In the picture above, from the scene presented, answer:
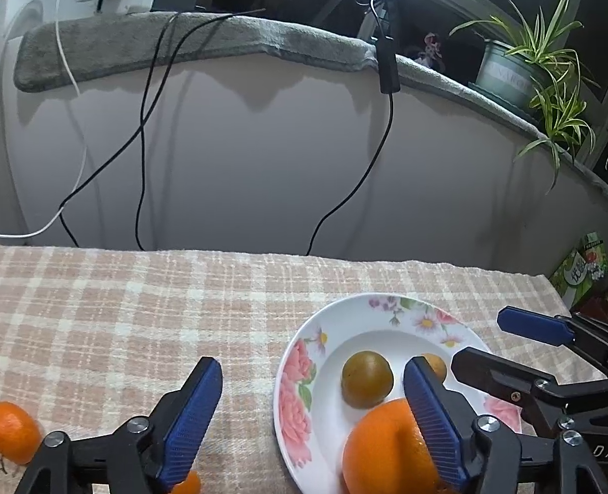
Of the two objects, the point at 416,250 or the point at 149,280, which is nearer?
the point at 149,280

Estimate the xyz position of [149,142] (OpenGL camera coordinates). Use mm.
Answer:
(-189, 132, -337)

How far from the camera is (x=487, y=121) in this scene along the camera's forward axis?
37.8 centimetres

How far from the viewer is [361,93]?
0.342 meters

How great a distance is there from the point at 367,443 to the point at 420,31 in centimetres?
120.7

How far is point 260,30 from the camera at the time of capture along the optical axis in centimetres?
26.6

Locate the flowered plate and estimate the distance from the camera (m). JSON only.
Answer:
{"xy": [294, 400], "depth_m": 0.154}

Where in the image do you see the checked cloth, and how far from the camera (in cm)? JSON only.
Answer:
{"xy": [116, 308], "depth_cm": 19.5}

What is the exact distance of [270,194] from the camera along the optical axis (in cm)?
41.9

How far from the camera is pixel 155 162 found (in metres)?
0.355

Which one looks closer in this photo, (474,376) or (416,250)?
(474,376)

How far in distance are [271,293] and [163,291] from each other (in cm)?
8.6

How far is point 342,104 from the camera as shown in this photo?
1.147ft

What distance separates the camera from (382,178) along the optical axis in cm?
42.8

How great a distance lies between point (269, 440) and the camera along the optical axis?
0.157 m

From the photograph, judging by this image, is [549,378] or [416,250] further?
[416,250]

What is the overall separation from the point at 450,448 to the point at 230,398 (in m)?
0.144

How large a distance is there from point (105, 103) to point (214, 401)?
0.359m

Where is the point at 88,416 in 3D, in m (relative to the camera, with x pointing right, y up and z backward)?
(-0.131, -0.096, -0.133)
